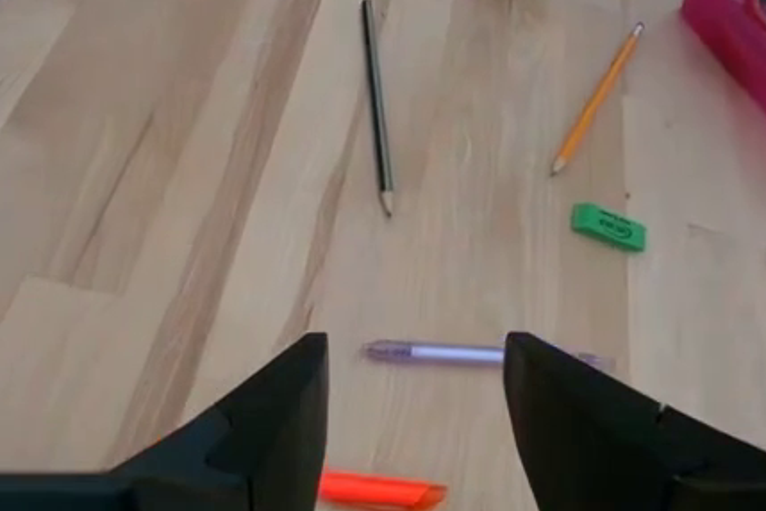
Which direction along each gripper axis, and how far, to get the fingertips on the dark pencil at (366, 2), in mm? No need to be exact. Return JSON. Count right and down and forward as positive.
Answer:
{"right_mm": -6, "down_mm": -79, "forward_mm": 348}
How far apart sideways are the gripper tips and the green eraser at (597, 224), and in what direction, in mm? No need to be exact. Return JSON. Positive means right.
Answer:
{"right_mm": 140}
